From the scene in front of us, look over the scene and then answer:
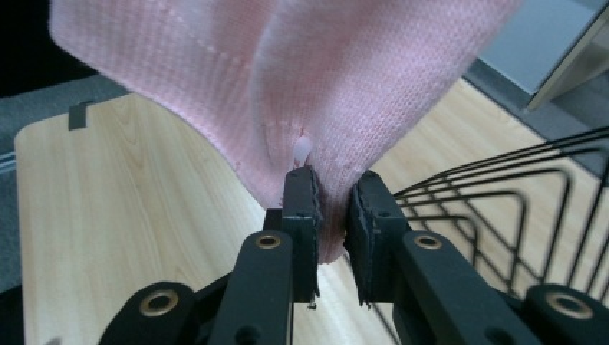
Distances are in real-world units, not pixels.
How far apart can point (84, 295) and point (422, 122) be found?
428 millimetres

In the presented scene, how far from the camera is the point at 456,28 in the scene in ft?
0.26

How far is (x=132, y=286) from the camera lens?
0.29 m

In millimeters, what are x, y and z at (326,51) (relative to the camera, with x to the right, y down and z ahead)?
(8, -39, 100)

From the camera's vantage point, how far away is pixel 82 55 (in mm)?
115

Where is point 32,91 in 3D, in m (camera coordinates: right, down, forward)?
(-1.068, -0.323, 1.219)

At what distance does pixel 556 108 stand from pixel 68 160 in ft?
5.49

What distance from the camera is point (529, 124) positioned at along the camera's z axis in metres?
1.26

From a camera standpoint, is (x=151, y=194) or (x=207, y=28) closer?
(x=207, y=28)

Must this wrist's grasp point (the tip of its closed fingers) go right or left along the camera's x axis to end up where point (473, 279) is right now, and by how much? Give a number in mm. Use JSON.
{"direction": "right", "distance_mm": 23}

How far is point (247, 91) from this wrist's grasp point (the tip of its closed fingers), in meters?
0.06

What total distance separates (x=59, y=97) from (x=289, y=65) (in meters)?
1.54

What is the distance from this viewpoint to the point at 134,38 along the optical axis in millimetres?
111

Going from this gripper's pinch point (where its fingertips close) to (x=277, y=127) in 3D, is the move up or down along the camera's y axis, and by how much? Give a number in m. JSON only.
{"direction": "up", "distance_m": 0.028}

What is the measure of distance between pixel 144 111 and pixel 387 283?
16.94 inches

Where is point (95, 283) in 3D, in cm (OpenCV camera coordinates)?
(-19.3, 10.3, 28.8)

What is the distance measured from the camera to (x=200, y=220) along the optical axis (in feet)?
1.08

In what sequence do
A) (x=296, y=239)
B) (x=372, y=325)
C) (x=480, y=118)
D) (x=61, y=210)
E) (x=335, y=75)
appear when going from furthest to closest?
(x=480, y=118) > (x=61, y=210) > (x=372, y=325) > (x=335, y=75) > (x=296, y=239)

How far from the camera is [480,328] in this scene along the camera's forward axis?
1.88 inches

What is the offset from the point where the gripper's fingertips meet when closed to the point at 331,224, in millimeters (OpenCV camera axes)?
(1, 10, -4)

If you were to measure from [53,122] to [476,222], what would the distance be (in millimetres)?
532

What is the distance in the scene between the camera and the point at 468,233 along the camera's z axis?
326 mm

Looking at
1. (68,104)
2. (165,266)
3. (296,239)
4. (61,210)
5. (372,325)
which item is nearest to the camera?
(296,239)

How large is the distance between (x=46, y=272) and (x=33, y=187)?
11.2cm

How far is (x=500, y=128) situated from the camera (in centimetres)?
41.9

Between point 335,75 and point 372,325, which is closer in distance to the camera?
point 335,75

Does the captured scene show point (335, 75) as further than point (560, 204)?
No
